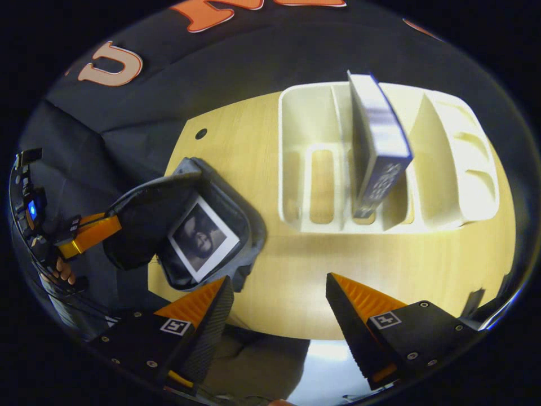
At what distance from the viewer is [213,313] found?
0.271 ft

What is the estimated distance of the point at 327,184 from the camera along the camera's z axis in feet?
1.149

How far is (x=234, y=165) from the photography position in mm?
474

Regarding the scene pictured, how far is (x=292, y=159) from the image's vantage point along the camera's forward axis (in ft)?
0.969

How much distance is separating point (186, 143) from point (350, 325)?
2.481 feet

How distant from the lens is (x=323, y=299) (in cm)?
28.4

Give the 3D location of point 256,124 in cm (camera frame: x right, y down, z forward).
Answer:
(-4.3, -26.7, 49.9)

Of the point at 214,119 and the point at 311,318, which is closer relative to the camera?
the point at 311,318

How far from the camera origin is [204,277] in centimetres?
35.5

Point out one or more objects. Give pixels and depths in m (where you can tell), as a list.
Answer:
- cream bookshelf (445,169)
- blue book (377,152): 0.106 m
- black-and-white covered book (203,239): 0.383 m
- schoolbag (242,223): 0.353 m

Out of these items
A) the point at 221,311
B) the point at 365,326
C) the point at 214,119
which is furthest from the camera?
the point at 214,119

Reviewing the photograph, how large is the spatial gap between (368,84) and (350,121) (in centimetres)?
15.7

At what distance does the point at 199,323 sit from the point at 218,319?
2.1cm

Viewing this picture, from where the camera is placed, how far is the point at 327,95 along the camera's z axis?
0.235 metres

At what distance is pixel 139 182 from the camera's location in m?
0.788

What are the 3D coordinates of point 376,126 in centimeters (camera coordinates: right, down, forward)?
(8.3, -7.0, 11.3)

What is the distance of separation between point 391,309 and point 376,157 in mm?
112

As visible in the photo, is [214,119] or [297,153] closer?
[297,153]
